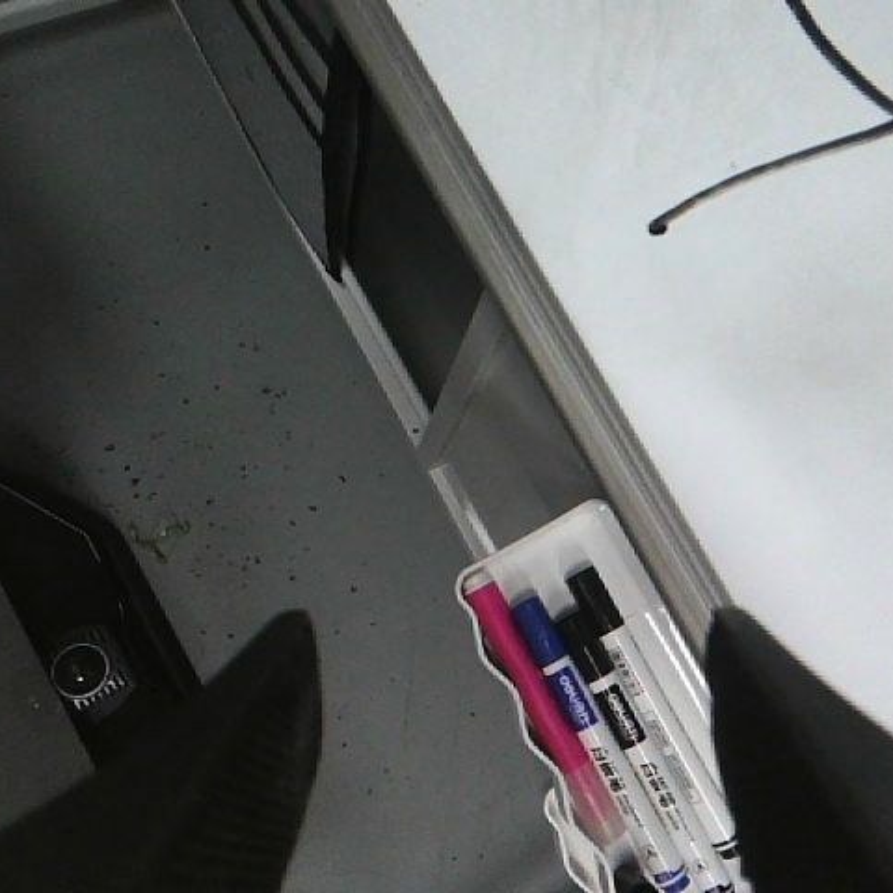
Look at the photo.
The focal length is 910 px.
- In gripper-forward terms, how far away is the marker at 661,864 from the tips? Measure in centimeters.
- 21.4 centimeters along the approach axis.
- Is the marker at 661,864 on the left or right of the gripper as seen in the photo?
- I'm going with right.
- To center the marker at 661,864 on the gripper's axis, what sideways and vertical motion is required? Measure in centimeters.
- The gripper should go 6.2 centimeters to the right and 25.3 centimeters down.
